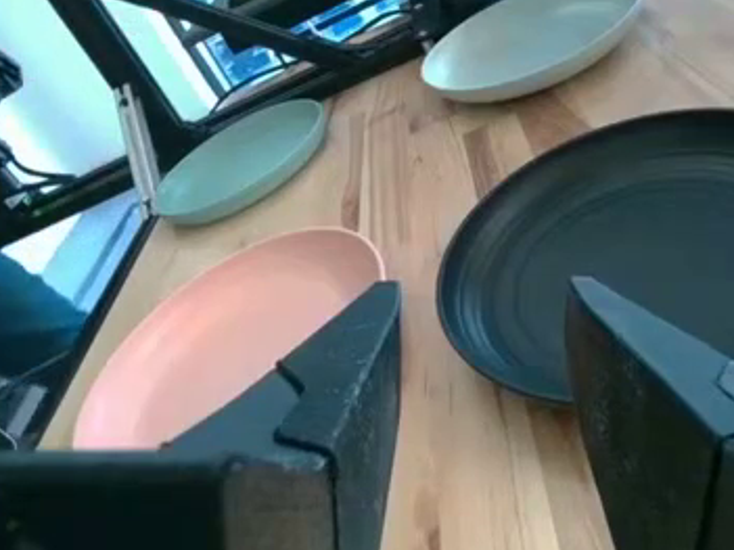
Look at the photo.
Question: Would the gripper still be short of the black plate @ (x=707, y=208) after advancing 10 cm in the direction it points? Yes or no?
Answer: yes

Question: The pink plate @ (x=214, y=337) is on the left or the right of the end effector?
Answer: Left, I think.

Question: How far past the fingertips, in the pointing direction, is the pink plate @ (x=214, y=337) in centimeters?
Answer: Approximately 29.0 cm.

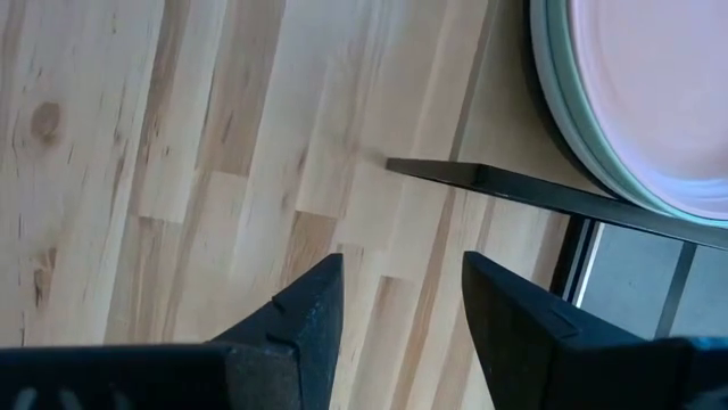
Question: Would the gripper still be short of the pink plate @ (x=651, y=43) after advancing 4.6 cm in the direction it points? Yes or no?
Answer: yes

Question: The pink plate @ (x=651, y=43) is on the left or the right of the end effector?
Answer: Right, I think.

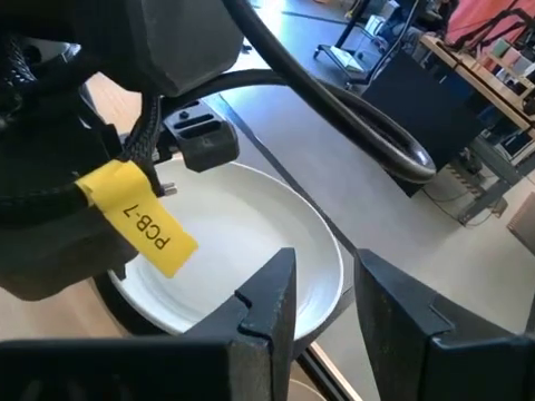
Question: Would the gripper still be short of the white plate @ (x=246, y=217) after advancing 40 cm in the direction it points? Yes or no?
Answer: no

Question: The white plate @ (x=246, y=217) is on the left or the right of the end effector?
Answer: Left, I think.

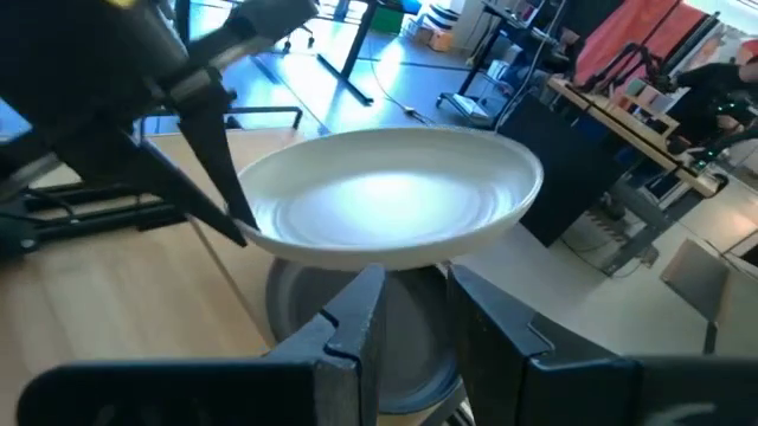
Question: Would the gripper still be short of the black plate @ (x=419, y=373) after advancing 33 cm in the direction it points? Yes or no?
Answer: no

